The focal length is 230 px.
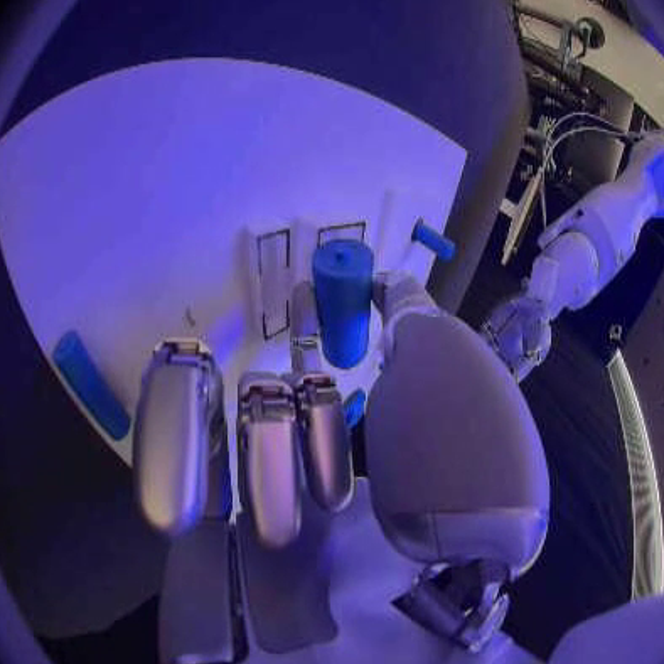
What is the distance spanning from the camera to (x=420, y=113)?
15.5cm

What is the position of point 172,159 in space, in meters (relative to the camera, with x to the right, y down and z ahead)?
(-0.068, -0.059, 0.074)

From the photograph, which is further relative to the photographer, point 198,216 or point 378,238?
point 378,238

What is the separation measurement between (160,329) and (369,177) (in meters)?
0.157

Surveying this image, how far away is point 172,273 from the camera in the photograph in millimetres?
96

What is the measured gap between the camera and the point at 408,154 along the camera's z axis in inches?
6.66

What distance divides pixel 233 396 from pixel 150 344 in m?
0.074

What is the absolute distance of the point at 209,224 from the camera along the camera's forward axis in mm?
100

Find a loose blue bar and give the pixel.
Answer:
(88,385)

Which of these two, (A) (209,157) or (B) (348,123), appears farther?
(B) (348,123)

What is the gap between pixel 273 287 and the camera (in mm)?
131

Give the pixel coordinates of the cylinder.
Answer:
(342, 300)

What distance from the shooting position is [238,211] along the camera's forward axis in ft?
0.350

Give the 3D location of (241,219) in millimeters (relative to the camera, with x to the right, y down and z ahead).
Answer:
(-47, -47, 110)

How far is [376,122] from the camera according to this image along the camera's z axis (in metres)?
0.133

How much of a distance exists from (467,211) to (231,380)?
15.98 inches

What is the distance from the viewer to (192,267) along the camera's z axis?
0.335 feet

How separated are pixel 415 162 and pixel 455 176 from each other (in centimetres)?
11.1

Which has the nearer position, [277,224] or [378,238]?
[277,224]
